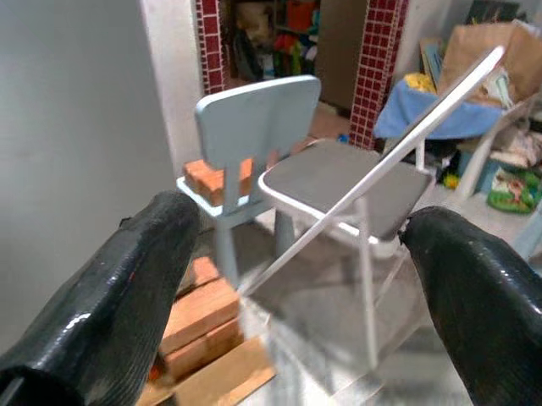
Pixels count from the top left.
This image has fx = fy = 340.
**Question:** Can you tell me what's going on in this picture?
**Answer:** Two black gripper fingers reach toward a pair of chairs in a cluttered room, with orange-brown blocks nearby and a table holding a paper bag in the background.

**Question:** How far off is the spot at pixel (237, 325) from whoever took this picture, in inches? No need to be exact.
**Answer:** Estimated at 35 inches.

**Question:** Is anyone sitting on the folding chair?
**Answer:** No, the folding chair is empty.

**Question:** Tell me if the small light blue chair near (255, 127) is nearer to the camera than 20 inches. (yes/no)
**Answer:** No.

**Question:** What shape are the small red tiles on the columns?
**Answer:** Square

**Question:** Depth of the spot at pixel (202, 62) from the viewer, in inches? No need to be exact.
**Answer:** That's 41 inches.

